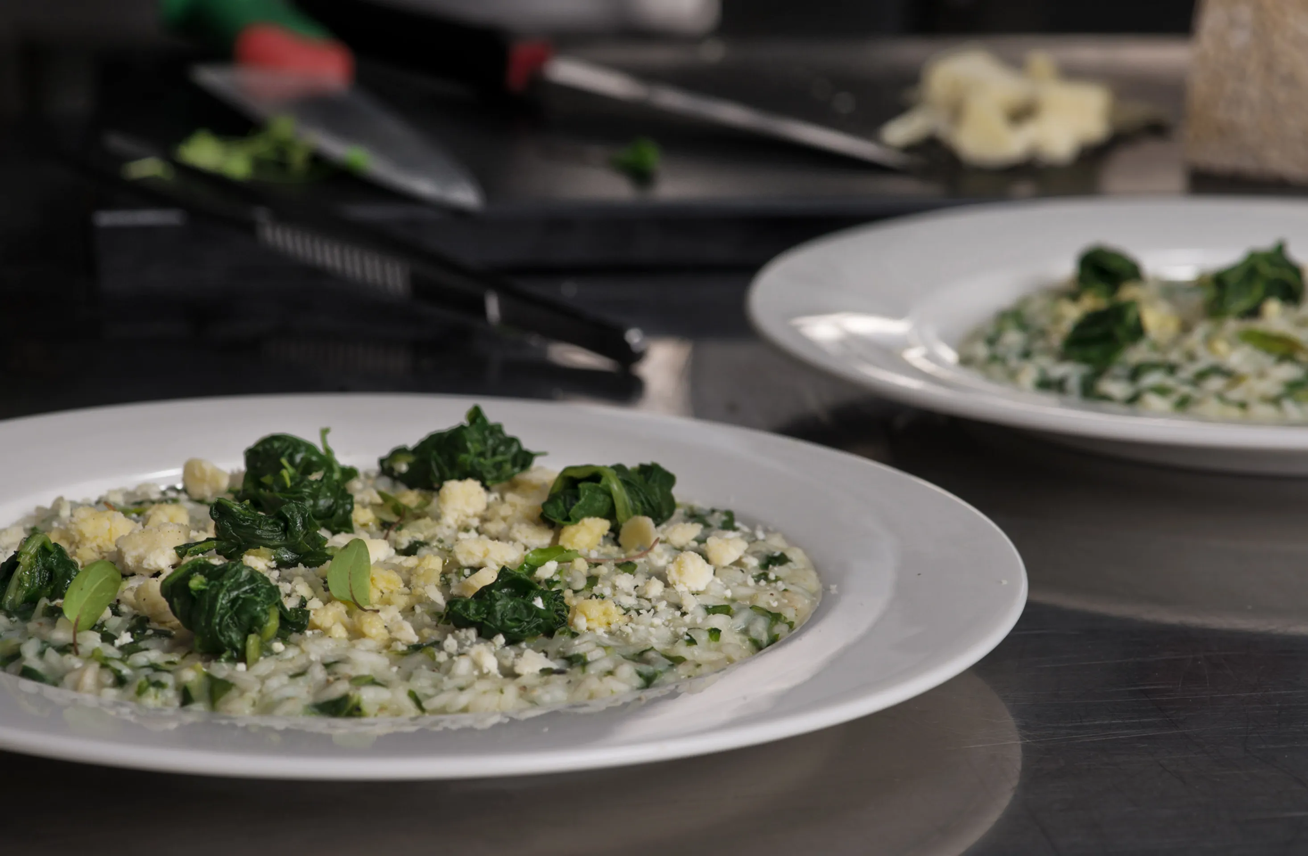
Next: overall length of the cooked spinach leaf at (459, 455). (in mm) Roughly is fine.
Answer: Looks like 43 mm.
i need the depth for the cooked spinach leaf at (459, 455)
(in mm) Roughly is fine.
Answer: I'd say 641 mm.
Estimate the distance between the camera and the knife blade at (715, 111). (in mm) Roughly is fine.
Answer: It's about 1028 mm away.
